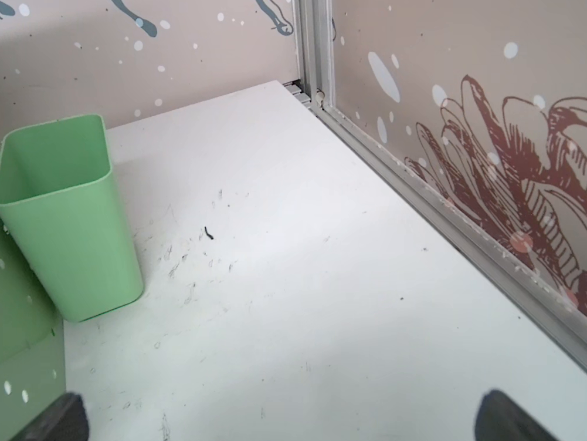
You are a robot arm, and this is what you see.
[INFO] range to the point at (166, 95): 50 centimetres.
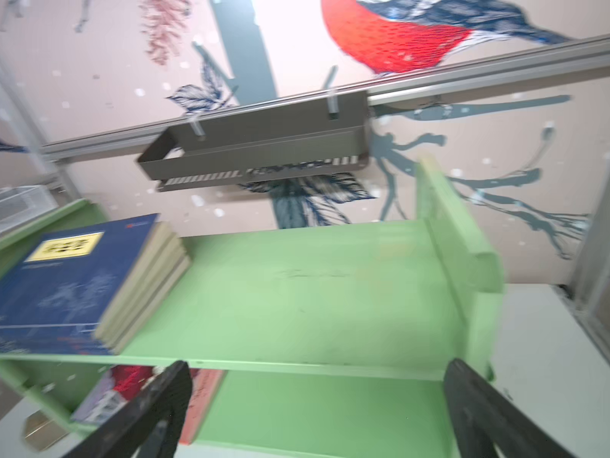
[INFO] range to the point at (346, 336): 21 centimetres.
